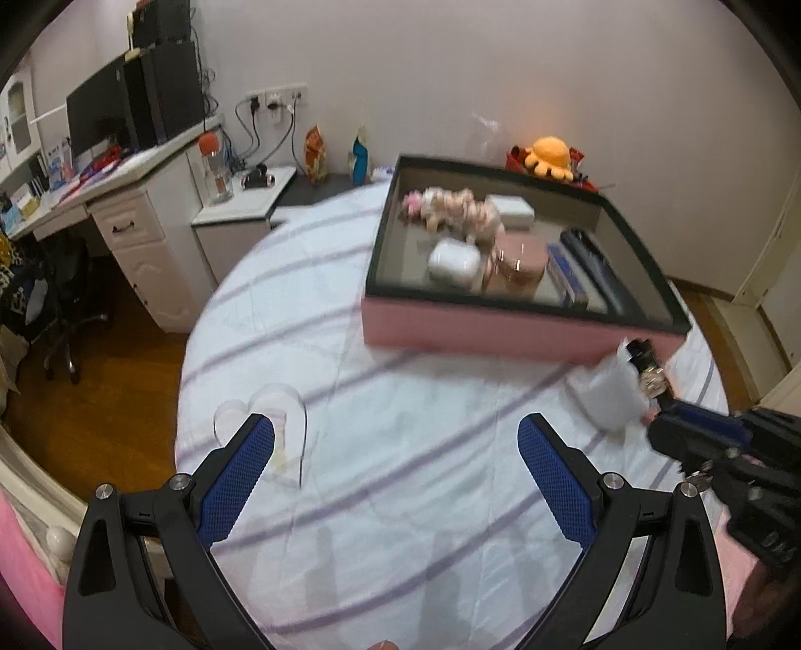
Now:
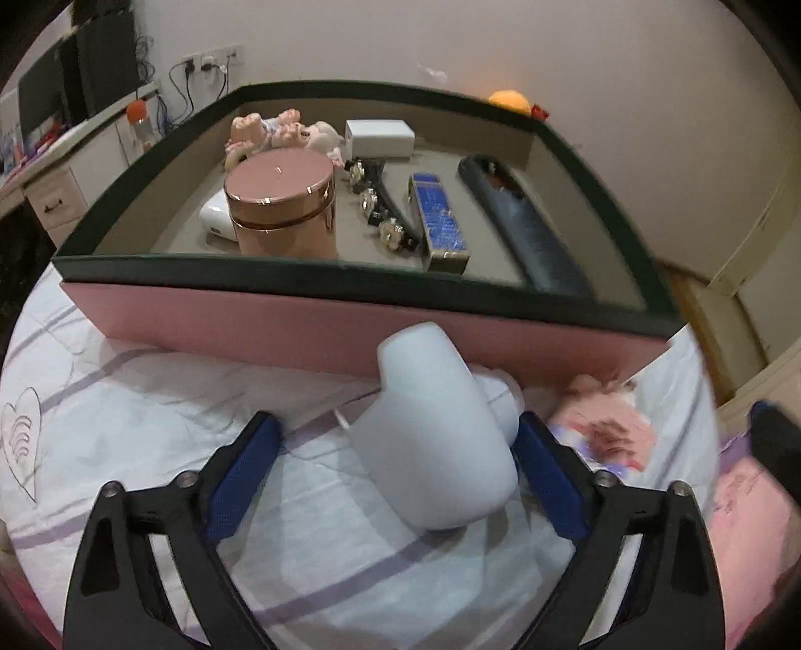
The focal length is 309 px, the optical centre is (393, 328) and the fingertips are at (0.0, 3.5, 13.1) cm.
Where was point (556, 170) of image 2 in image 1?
[617, 234]
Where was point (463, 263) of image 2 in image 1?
[586, 301]
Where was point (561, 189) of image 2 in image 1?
[621, 250]
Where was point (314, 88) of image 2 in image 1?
[460, 166]
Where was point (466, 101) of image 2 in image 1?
[558, 184]
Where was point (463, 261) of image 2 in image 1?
[586, 300]
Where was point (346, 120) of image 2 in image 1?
[487, 194]
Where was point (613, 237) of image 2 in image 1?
[652, 279]
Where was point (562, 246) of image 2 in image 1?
[625, 287]
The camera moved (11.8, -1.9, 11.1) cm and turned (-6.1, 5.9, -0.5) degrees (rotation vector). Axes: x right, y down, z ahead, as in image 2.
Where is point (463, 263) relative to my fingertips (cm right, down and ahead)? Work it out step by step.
Same point in image 1: (586, 301)
Lens distortion: too large to triangulate
Depth ≈ 14.5 cm
Right of the camera ≈ 3.4 cm
Down from the camera ≈ -3.2 cm
From the fingertips = (right, down, depth) - fingertips = (3.4, -3.2, 14.5) - (0.0, 3.5, 13.1) = (3.4, -6.7, 1.4) cm
Between the fingers? no
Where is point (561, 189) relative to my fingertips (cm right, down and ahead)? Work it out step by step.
Same point in image 1: (621, 250)
Lens distortion: large, but it mostly cancels out here
Corrected for the turn = (621, 250) rotated by (6.1, -5.9, 0.5) degrees = (582, 222)
Disparity in y = 222 - 189 = 33 px
Pixels from centre = 222 - 328 = -106 px
Depth = (focal length * move down - pixels from centre * move ahead) / disparity = (309 * (-1.9) - (-106) * 11.1) / 33 = (-587.1 - (-1176.6)) / 33 = 589.5 / 33 = 17.9 cm
Right of the camera ≈ 11.9 cm
Down from the camera ≈ -9.8 cm
From the fingertips = (right, down, depth) - fingertips = (11.9, -9.8, 17.9) - (0.0, 3.5, 13.1) = (11.9, -13.3, 4.8) cm
Between the fingers? no
